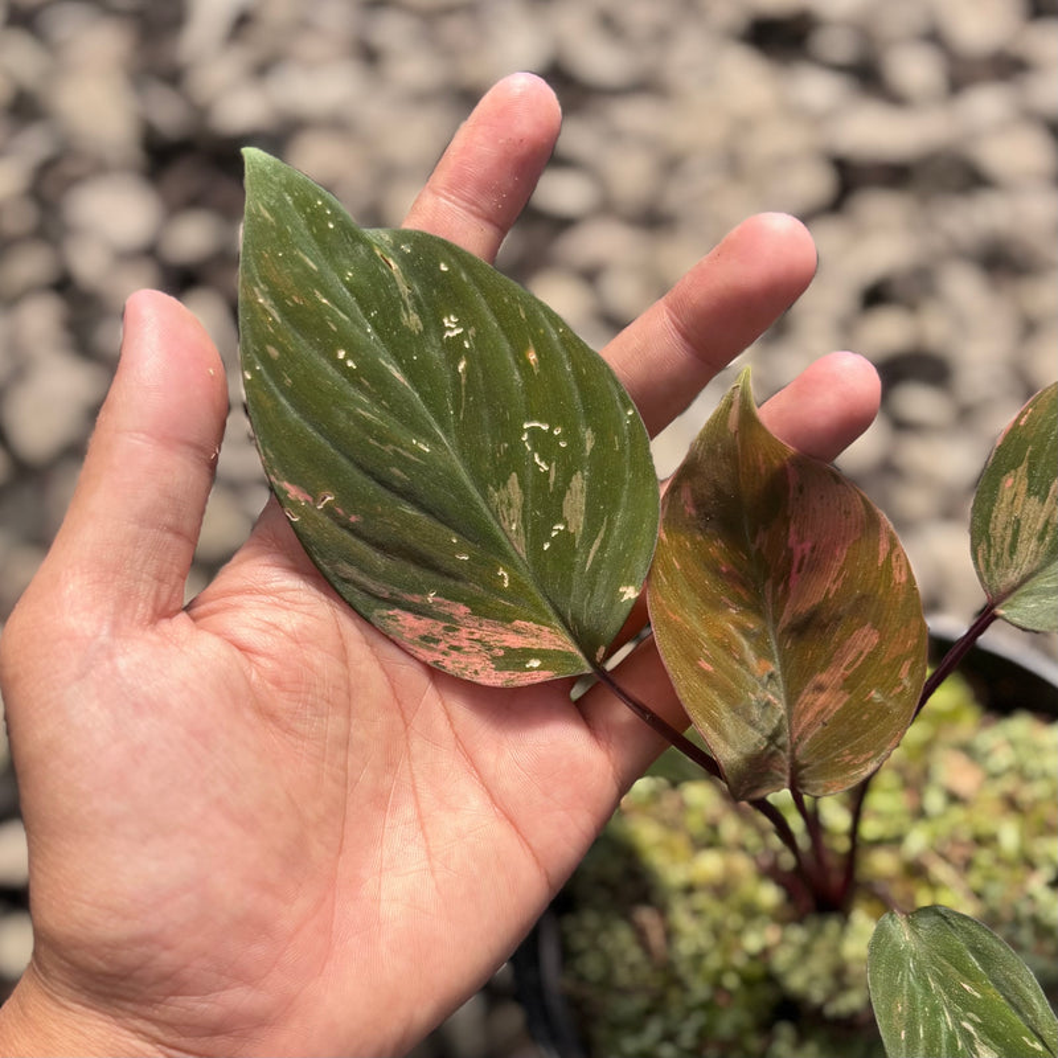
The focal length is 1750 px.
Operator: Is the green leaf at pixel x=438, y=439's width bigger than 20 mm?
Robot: yep
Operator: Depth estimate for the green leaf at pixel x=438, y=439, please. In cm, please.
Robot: 29.9 cm
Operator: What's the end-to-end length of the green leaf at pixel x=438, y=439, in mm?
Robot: 105 mm
